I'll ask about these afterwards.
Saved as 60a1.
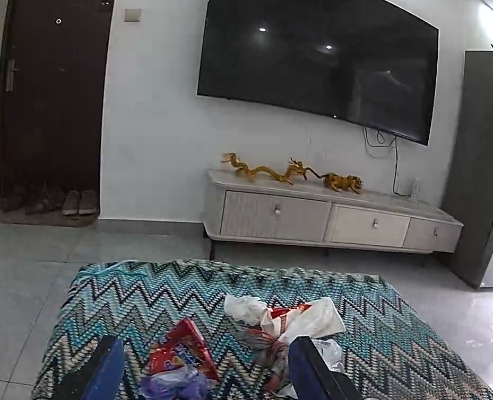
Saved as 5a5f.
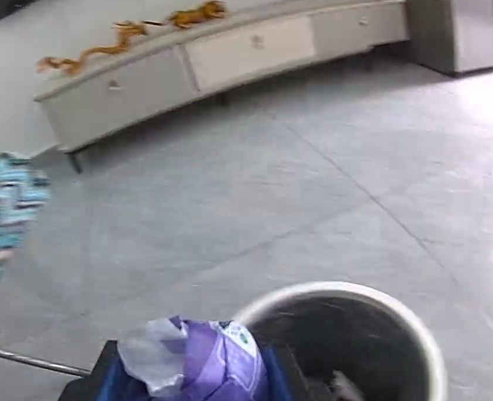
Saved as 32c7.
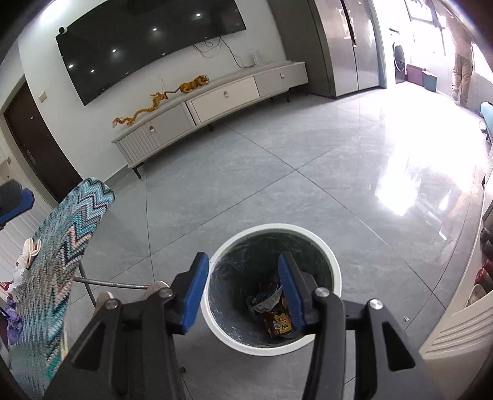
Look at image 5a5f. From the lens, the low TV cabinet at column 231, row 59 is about 5 ft away.
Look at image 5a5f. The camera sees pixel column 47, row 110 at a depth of 4 ft.
